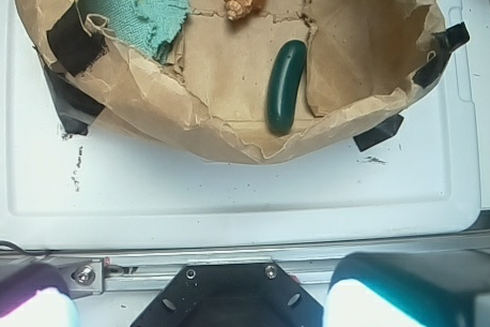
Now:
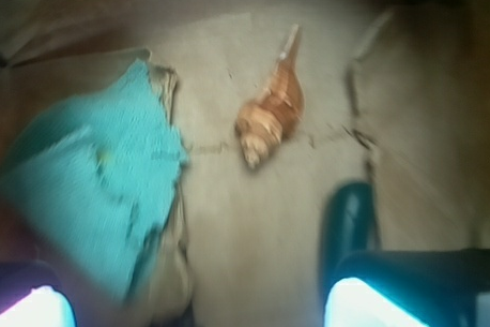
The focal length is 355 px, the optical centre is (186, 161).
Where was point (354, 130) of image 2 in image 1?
[302, 14]
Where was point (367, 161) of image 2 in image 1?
[307, 34]
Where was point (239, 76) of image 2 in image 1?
out of view
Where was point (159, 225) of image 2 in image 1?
[168, 41]
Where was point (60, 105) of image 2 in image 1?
out of view
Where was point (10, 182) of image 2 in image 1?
[78, 5]
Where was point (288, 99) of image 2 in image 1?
out of view
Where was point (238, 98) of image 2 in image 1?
out of view
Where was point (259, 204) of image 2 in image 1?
[233, 53]
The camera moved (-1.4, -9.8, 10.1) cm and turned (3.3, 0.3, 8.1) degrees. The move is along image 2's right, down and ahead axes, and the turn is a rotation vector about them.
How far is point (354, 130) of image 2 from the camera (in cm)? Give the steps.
Match in image 1: (302, 14)
Lens distortion: small
With the camera's turn undone = (302, 14) rotated by (-3.3, -0.3, -8.1) degrees = (277, 23)
Shift in y = 23 − 130 = -107 px
Pixels from centre = 23 − 161 = -138 px
Depth = (focal length × move down − pixels from centre × move ahead) / shift = (355 × (-9.8) − (-138) × 10.1) / (-107) = (-3479 − (-1393.8)) / (-107) = -2085.2 / (-107) = 19.5 cm
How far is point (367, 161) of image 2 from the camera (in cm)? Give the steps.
Match in image 1: (307, 34)
Lens distortion: small
With the camera's turn undone = (307, 34) rotated by (-3.3, -0.3, -8.1) degrees = (285, 42)
Shift in y = 42 − 161 = -119 px
Pixels from centre = 42 − 161 = -119 px
Depth = (focal length × move down − pixels from centre × move ahead) / shift = (355 × (-9.8) − (-119) × 10.1) / (-119) = (-3479 − (-1201.9)) / (-119) = -2277.1 / (-119) = 19.1 cm
